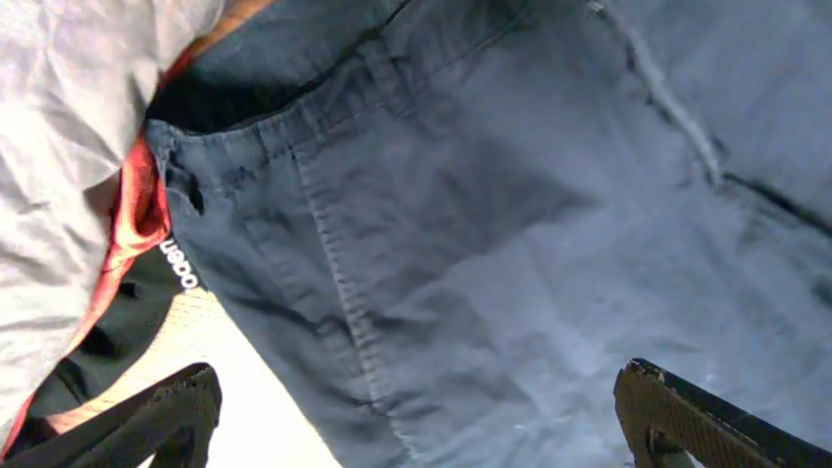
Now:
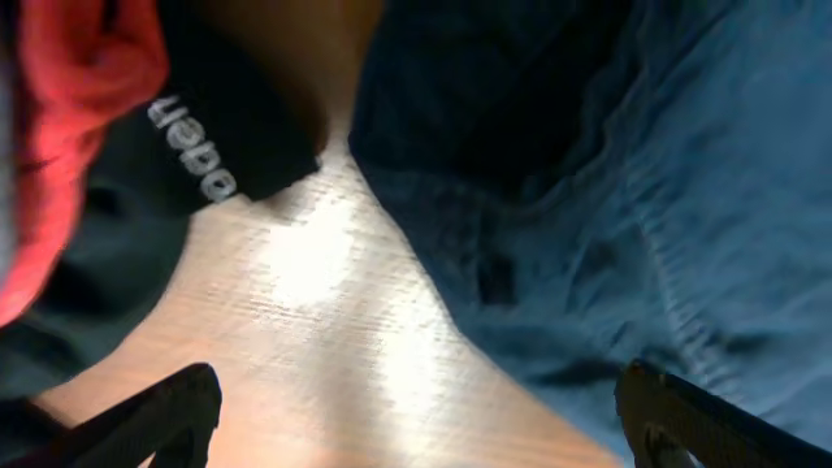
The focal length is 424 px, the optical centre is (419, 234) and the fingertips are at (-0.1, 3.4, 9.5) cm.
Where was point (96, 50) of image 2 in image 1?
[142, 224]
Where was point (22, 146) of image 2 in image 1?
[105, 263]
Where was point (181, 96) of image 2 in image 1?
[174, 240]
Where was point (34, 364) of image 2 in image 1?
[65, 390]
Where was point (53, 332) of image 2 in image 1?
[79, 370]
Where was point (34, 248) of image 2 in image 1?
[92, 314]
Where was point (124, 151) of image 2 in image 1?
[142, 263]
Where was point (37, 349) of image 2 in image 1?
[68, 379]
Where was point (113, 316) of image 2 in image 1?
[116, 361]
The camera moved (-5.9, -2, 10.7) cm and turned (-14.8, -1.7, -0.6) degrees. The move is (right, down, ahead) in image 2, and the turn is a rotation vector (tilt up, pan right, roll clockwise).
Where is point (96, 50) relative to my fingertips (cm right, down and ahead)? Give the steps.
Match in image 1: (142, 224)
Lens distortion: small
Without the rotation = (142, 224) rotated by (14.8, 1.7, 0.6) degrees = (149, 110)
Shift in y = 110 - 50 = 60 px
Pixels from centre = 110 - 234 = -124 px
Depth = (focal length * move down - pixels from centre * move ahead) / shift = (424 * (-2) - (-124) * 10.7) / 60 = (-848 - (-1326.8)) / 60 = 478.8 / 60 = 8.0 cm
Right of the camera = (x - centre x) * depth / focal length = (96 - 419) * 8.0 / 424 = -6.1 cm
Down from the camera = (y - centre y) * depth / focal length = (50 - 234) * 8.0 / 424 = -3.5 cm
Offset = (right, down, depth) - fingertips = (-6.1, -3.5, 8.0) - (-0.1, 3.4, 9.5) = (-6.0, -6.9, -1.5) cm
Would the fingertips close on that exact spot? no
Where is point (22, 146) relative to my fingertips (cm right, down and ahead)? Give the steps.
Match in image 1: (105, 263)
Lens distortion: small
Without the rotation = (105, 263) rotated by (14.8, 1.7, 0.6) degrees = (119, 150)
Shift in x = 119 - 22 = 97 px
Pixels from centre = 119 - 419 = -300 px
Depth = (focal length * move right - pixels from centre * move ahead) / shift = (424 * (-5.9) - (-300) * 10.7) / 97 = (-2501.6 - (-3210)) / 97 = 708.4 / 97 = 7.3 cm
Right of the camera = (x - centre x) * depth / focal length = (22 - 419) * 7.3 / 424 = -6.8 cm
Down from the camera = (y - centre y) * depth / focal length = (146 - 234) * 7.3 / 424 = -1.5 cm
Offset = (right, down, depth) - fingertips = (-6.8, -1.5, 7.3) - (-0.1, 3.4, 9.5) = (-6.7, -4.9, -2.2) cm
Would the fingertips close on that exact spot? no
